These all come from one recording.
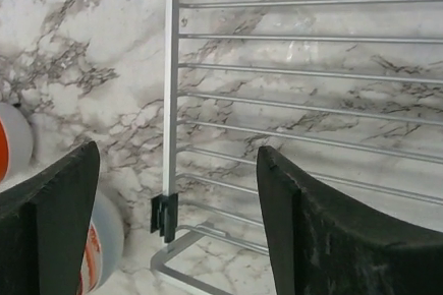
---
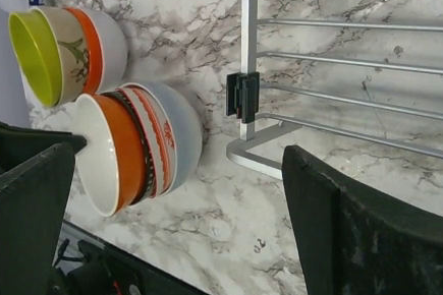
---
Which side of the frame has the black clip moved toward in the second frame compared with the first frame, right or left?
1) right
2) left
1)
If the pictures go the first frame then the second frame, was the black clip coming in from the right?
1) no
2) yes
1)
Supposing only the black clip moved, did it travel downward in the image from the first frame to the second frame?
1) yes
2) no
2)
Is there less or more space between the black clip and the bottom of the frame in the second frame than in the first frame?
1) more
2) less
1)
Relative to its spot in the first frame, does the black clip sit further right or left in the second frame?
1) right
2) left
1)
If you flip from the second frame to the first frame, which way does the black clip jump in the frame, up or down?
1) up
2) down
2)
